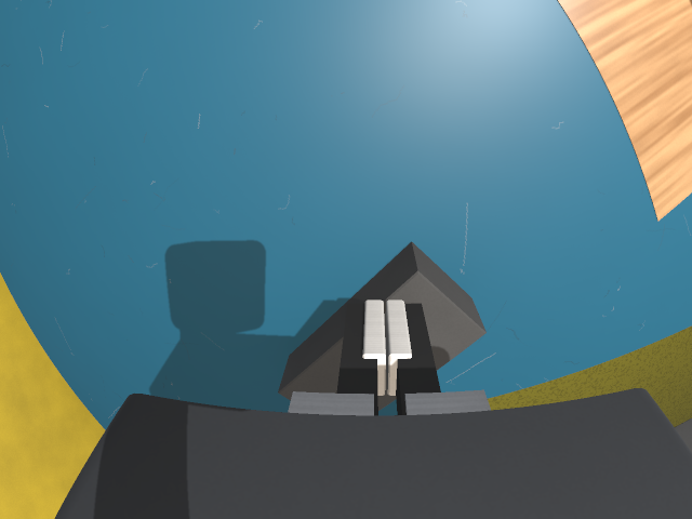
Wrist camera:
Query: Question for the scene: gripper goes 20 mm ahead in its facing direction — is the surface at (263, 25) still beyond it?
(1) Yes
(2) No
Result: 1
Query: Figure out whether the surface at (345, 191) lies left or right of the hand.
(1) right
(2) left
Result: 2
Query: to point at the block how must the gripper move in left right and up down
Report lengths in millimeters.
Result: Right 2 mm and up 8 mm
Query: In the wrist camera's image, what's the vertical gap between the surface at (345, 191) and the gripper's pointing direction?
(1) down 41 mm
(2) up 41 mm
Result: 2
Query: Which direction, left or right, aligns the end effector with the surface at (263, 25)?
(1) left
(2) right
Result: 1
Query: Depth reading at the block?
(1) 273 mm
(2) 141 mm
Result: 2
